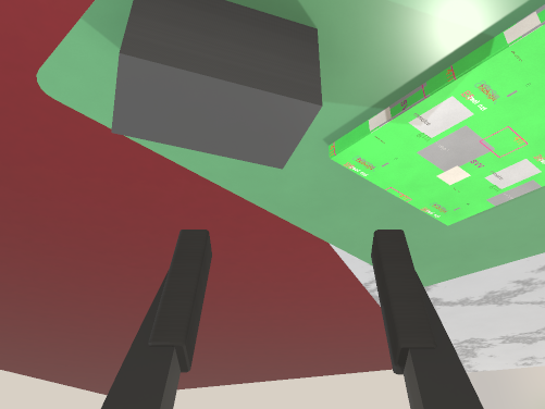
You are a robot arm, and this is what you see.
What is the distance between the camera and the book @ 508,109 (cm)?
28.5
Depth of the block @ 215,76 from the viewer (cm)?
20.8
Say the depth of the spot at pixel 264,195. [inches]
15.4
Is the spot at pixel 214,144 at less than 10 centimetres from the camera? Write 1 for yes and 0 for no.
0
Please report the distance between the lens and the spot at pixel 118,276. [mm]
2687
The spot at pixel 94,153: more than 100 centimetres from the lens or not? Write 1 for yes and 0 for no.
1
